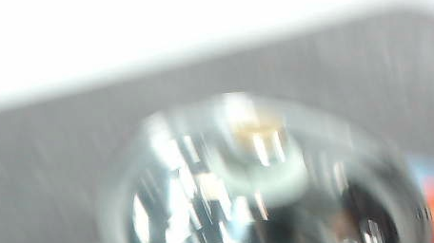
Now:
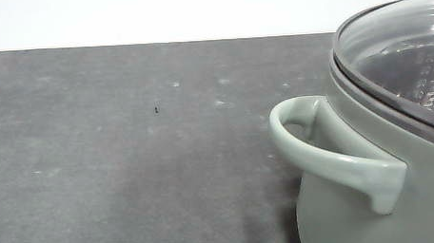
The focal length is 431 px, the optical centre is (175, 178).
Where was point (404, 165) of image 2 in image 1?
out of view
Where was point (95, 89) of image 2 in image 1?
out of view
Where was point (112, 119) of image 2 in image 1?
out of view
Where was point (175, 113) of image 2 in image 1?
out of view
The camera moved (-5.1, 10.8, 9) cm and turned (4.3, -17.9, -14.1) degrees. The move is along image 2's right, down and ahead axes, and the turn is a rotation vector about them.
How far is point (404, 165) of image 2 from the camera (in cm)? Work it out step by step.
Same point in image 1: out of view, so can't triangulate
Estimated depth ≈ 17.1 cm
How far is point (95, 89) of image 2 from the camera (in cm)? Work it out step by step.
Same point in image 1: out of view, so can't triangulate
Estimated depth ≈ 57.3 cm
